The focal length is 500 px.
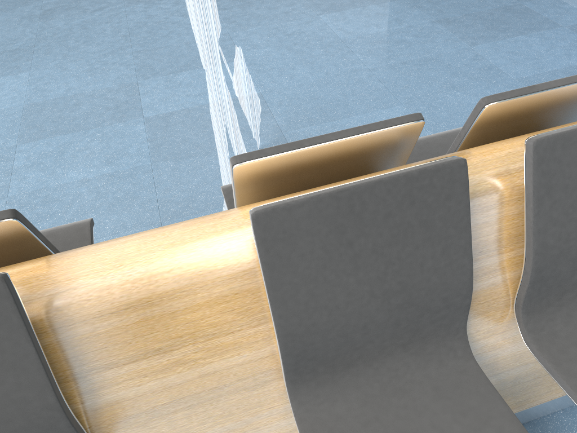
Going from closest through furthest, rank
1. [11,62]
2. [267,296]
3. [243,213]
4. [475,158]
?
[267,296] < [243,213] < [475,158] < [11,62]

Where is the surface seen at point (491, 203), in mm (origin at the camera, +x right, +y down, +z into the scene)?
(497, -31, 1222)

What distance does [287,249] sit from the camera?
1.05m

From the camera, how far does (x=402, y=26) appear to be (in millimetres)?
3721

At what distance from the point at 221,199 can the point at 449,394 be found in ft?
4.89

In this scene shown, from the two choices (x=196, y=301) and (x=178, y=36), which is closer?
(x=196, y=301)

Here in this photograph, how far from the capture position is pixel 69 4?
4.59m

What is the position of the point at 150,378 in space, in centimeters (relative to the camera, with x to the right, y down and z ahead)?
(-32, 37, 116)

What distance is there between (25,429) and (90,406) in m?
0.14

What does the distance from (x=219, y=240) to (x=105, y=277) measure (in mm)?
254

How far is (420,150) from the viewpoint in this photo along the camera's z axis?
192 cm

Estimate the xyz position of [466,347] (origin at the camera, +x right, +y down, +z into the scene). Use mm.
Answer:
(464, 342, 1304)

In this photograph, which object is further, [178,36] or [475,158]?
[178,36]

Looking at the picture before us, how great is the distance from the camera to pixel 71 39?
399cm

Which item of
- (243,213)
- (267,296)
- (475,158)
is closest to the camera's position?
(267,296)

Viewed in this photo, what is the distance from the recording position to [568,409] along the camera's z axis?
157 centimetres

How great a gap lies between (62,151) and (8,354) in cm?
209

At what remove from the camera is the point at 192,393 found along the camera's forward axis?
1.20m

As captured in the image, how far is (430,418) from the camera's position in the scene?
1.18 meters

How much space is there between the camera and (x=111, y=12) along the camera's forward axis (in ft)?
14.3

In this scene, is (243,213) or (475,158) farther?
(475,158)

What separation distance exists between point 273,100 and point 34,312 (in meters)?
2.27

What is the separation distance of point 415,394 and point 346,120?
189 centimetres
